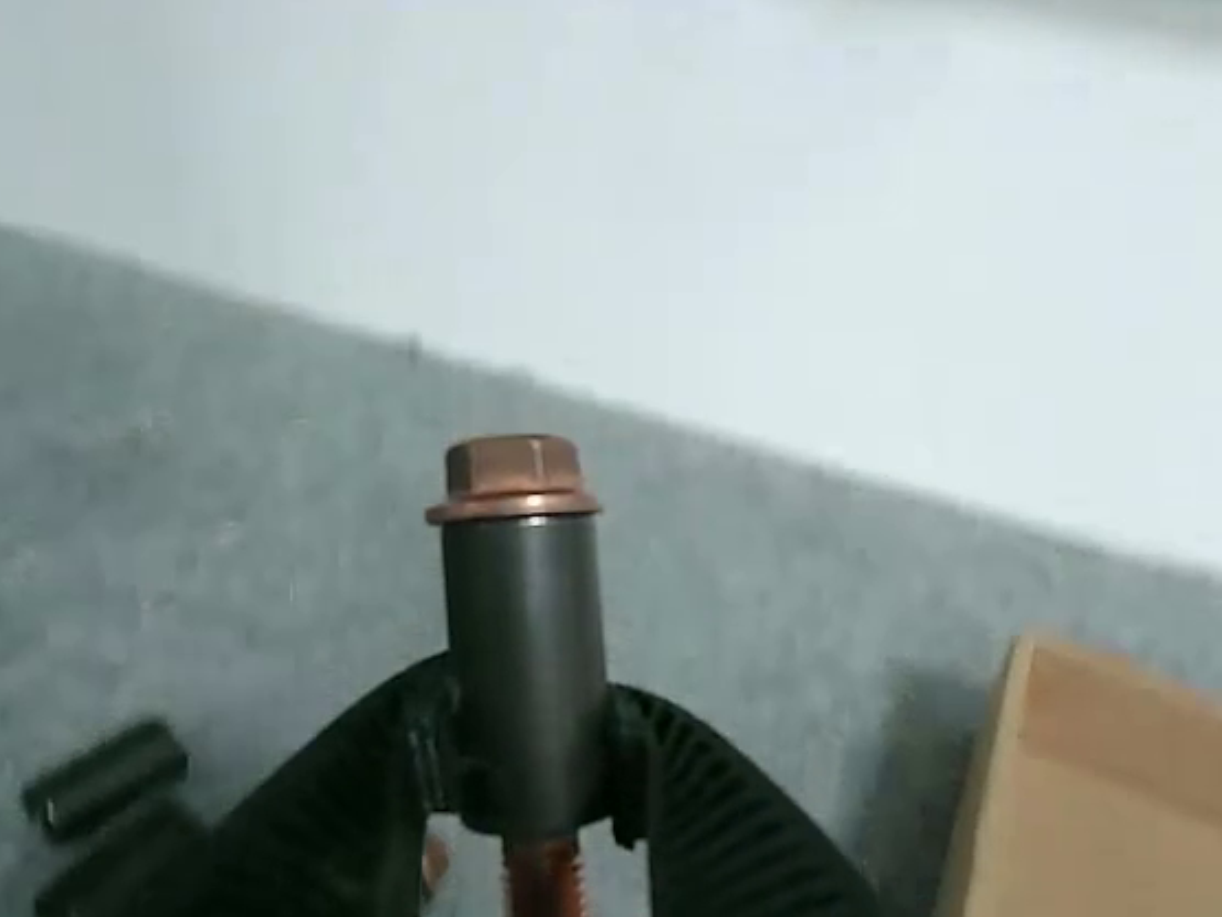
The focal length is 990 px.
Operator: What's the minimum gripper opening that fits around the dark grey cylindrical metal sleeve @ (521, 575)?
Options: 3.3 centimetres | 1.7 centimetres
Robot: 1.7 centimetres
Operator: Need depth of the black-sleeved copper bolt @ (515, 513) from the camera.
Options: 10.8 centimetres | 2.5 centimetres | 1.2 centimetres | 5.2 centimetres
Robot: 10.8 centimetres
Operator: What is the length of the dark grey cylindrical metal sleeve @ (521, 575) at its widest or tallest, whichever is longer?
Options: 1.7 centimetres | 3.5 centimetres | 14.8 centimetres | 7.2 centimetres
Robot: 3.5 centimetres
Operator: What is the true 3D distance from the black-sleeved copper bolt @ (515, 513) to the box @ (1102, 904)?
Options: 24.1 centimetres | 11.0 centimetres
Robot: 24.1 centimetres
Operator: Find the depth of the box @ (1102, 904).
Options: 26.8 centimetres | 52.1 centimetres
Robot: 26.8 centimetres
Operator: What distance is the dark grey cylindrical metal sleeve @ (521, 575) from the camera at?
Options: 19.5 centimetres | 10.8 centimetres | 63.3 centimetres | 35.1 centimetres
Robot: 10.8 centimetres
